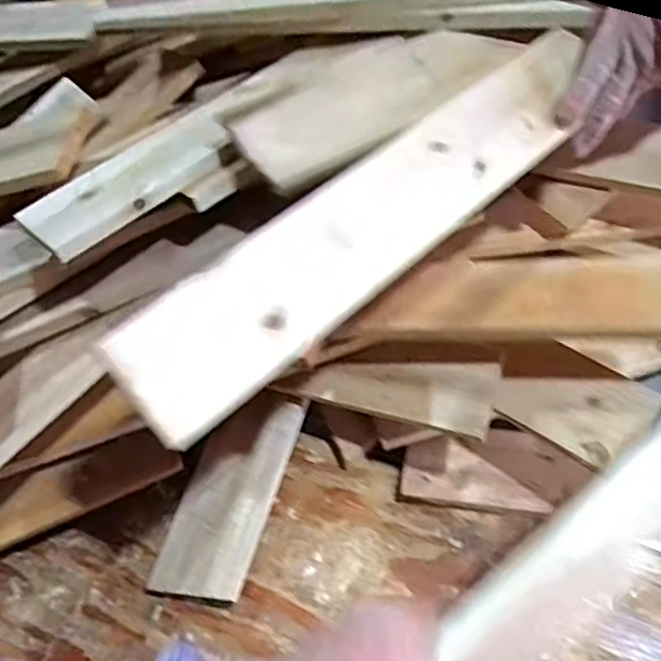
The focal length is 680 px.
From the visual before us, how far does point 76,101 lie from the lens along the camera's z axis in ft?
2.143

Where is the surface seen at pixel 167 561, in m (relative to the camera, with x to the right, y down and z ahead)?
(-0.142, 0.200, 0.594)

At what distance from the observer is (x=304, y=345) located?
46.2 cm

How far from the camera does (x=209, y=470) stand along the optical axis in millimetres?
619

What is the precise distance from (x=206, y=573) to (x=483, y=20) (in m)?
0.523

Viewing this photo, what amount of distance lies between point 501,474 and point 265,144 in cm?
34.6

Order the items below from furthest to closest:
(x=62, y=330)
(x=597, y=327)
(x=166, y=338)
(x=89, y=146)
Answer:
(x=89, y=146)
(x=62, y=330)
(x=597, y=327)
(x=166, y=338)

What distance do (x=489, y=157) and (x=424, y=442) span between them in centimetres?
26.4

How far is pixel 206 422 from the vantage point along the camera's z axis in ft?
1.408

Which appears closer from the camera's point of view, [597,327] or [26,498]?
[597,327]

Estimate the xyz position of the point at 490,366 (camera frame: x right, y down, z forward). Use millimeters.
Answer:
(132, 30, 565)

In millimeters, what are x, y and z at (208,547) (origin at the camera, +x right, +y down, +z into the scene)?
(-105, 188, 591)

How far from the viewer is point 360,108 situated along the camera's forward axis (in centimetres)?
53.6

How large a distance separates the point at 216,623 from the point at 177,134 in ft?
1.348

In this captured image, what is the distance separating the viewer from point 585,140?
0.580 metres

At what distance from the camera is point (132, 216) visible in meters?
0.516

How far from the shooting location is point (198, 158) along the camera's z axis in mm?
528

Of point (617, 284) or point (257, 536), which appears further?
point (257, 536)

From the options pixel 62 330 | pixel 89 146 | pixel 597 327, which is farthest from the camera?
pixel 89 146

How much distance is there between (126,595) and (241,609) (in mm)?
107

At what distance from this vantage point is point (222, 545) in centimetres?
58.8

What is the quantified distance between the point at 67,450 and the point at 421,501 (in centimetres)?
31.5

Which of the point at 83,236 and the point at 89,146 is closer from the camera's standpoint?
the point at 83,236
